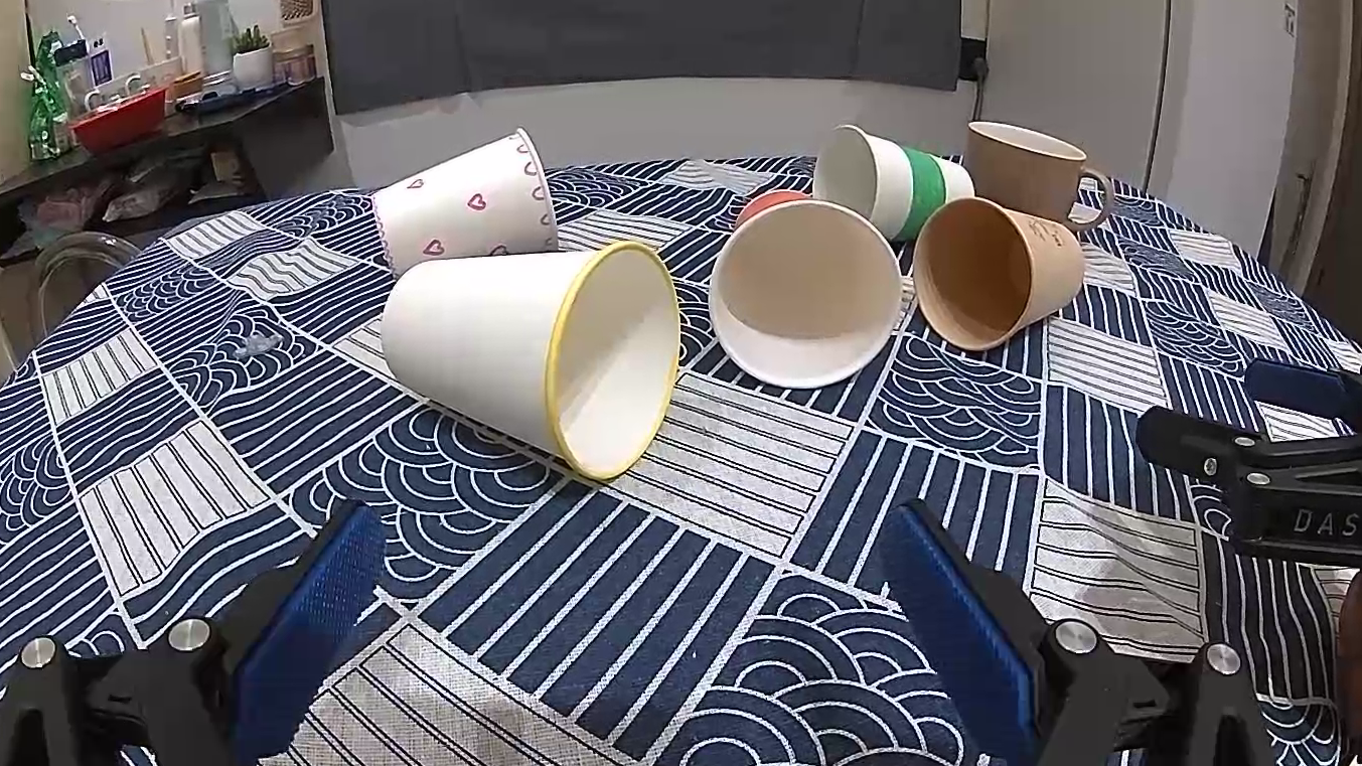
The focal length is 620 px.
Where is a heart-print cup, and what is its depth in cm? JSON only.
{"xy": [477, 204], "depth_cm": 30.9}
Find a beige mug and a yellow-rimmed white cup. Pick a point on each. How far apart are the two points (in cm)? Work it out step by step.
Beige mug: at (1025, 168), depth ≈ 36.5 cm
Yellow-rimmed white cup: at (556, 350), depth ≈ 16.5 cm
Offset in the image plane ≈ 32.4 cm
Depth offset = 36.5 − 16.5 = 20.0 cm
Total distance = √(offset in the image plane² + depth offset²) = √(32.4² + 20.0²) = 38.1 cm
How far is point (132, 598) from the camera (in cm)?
14.1
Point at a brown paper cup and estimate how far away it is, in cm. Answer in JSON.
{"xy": [992, 269], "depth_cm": 28.5}
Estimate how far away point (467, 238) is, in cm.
31.3
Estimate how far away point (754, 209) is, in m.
0.286
